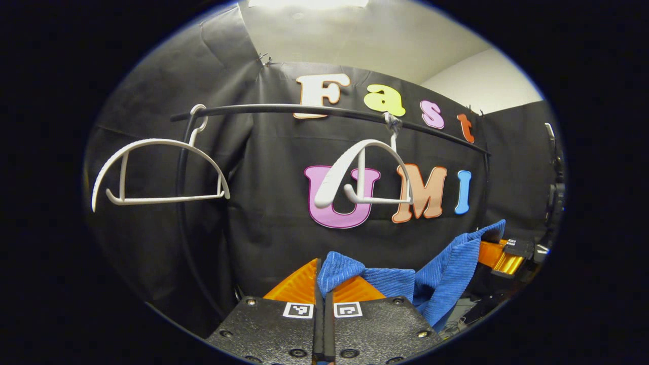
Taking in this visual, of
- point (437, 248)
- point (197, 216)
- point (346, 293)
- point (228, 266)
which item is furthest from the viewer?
point (437, 248)

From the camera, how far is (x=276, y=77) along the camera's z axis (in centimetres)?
66.7

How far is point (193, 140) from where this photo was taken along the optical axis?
19.8cm

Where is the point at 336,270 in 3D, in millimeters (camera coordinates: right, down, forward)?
(10, 76, 109)

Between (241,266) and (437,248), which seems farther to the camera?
(437,248)

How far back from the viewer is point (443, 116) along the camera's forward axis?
0.708m

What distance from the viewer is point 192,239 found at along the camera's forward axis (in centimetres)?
33.0

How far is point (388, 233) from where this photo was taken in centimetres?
66.2

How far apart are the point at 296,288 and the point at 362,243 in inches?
24.97

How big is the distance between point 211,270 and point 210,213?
268 millimetres

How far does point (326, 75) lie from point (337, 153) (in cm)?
49.4

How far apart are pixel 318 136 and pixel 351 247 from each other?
55.7 centimetres

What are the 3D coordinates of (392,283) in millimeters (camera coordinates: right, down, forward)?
(64, 105, 115)

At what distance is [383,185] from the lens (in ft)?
2.149

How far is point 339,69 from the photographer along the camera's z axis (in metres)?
0.693

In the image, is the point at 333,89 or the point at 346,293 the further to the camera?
the point at 333,89

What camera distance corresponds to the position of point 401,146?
656 mm

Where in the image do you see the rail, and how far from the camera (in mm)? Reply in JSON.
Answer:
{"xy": [284, 108], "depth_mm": 231}

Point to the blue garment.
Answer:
(445, 274)
